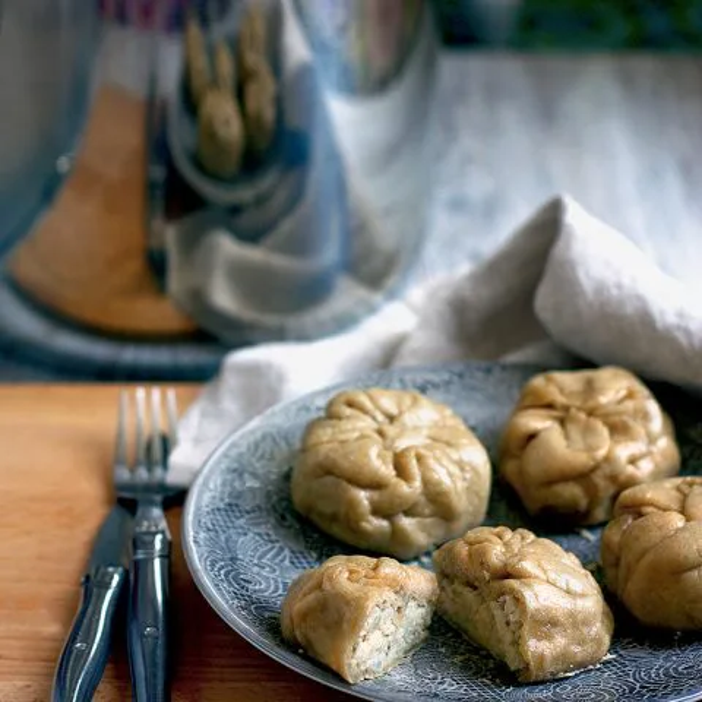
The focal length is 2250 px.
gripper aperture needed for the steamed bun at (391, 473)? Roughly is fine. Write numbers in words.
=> Three inches
